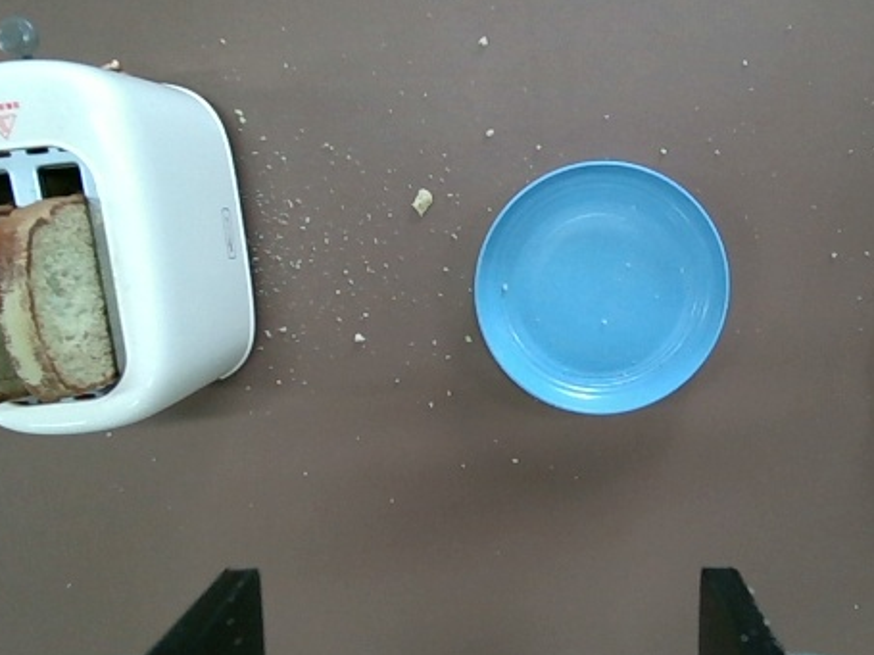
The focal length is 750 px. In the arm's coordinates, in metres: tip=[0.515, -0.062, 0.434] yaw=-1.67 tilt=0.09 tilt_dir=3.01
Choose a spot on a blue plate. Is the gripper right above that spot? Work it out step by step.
Blue plate: pixel (604, 266)
Going straight down, the gripper lands at: (519, 287)
Error right in the picture ≈ 0.068 m
Error up in the picture ≈ 0.016 m
Picture right, in the arm's axes = (cos(yaw), sin(yaw)) = (cos(-1.67), sin(-1.67)) = (-0.099, -0.995)
Picture up, in the arm's axes = (-sin(yaw), cos(yaw)) = (0.995, -0.099)
Move = error right × picture right + error up × picture up = 0.068 × (-0.099, -0.995) + 0.016 × (0.995, -0.099) = (0.009, -0.069) m
Goal = tip + move = (0.515, -0.062) + (0.009, -0.069) = (0.524, -0.131) m
Length of the move = √(0.009² + (-0.069)²) = 0.070 m
Lined up (within 0.02 m)? 0.070 ≥ 0.02, so no
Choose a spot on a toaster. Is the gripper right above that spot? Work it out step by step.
Toaster: pixel (27, 131)
Going straight down, the gripper lands at: (519, 287)
Error right in the picture ≈ -0.275 m
Error up in the picture ≈ 0.120 m
Picture right, in the arm's axes = (cos(yaw), sin(yaw)) = (cos(-1.67), sin(-1.67)) = (-0.099, -0.995)
Picture up, in the arm's axes = (-sin(yaw), cos(yaw)) = (0.995, -0.099)
Move = error right × picture right + error up × picture up = -0.275 × (-0.099, -0.995) + 0.120 × (0.995, -0.099) = (0.147, 0.262) m
Goal = tip + move = (0.515, -0.062) + (0.147, 0.262) = (0.662, 0.200) m
Length of the move = √(0.147² + 0.262²) = 0.300 m
Lined up (within 0.02 m)? 0.300 ≥ 0.02, so no
